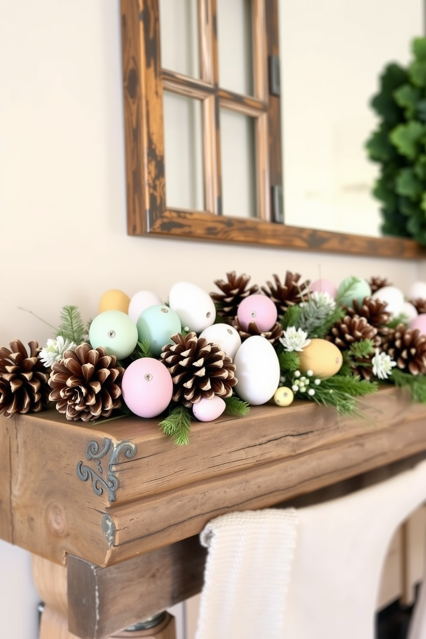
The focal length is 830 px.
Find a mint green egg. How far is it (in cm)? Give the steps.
Location: (158, 327)
Edge pixels: (153, 353), (163, 304)
Apparent size = √((163 − 153)² + (353 − 304)²) = 50 px
True size ≈ 4.7 cm
Distance from the camera = focal length × true size / apparent size = 830 × 4.7 / 50 = 78.0 cm
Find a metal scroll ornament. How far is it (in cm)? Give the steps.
Location: (104, 465)
Edge pixels: (93, 489), (123, 440)
Apparent size = √((123 − 93)² + (489 − 440)²) = 57 px
True size ≈ 4.6 cm
Distance from the camera = focal length × true size / apparent size = 830 × 4.6 / 57 = 67.0 cm
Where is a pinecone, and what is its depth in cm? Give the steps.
Location: (86, 383)
Edge pixels: (74, 420), (98, 346)
Apparent size = √((98 − 74)² + (420 − 346)²) = 78 px
True size ≈ 6.7 cm
Distance from the camera = focal length × true size / apparent size = 830 × 6.7 / 78 = 71.3 cm
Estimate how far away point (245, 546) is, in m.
0.784
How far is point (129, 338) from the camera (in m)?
0.752
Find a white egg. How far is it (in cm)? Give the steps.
Location: (257, 370)
Edge pixels: (256, 335), (257, 404)
Apparent size = √((257 − 256)² + (404 − 335)²) = 69 px
True size ≈ 6.6 cm
Distance from the camera = focal length × true size / apparent size = 830 × 6.6 / 69 = 79.4 cm
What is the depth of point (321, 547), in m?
0.871
